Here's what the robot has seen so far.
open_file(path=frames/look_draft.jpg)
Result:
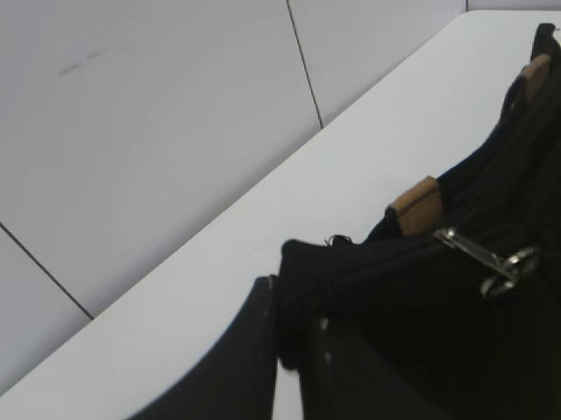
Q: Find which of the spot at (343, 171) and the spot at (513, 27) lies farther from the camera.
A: The spot at (513, 27).
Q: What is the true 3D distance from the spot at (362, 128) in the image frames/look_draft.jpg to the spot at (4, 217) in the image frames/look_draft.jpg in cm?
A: Approximately 43.8 cm.
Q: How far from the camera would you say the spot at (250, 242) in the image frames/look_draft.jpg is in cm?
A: Approximately 48.4 cm.
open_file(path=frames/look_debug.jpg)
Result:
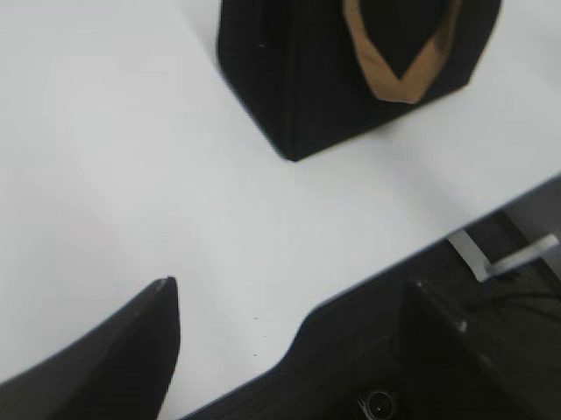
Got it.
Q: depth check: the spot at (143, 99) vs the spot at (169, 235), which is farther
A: The spot at (143, 99).
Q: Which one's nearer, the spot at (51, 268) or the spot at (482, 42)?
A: The spot at (51, 268).
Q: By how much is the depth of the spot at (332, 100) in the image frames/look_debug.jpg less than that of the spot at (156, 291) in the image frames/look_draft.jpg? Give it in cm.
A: 7.8 cm.
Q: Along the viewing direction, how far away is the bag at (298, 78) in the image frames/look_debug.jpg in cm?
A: Approximately 35.7 cm.
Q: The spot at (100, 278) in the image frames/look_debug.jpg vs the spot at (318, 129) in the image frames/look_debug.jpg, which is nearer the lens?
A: The spot at (100, 278) in the image frames/look_debug.jpg.
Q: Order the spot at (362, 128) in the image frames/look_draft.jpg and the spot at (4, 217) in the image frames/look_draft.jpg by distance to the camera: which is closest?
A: The spot at (4, 217) in the image frames/look_draft.jpg.
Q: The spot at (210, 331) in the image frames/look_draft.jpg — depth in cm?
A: Approximately 40.3 cm.
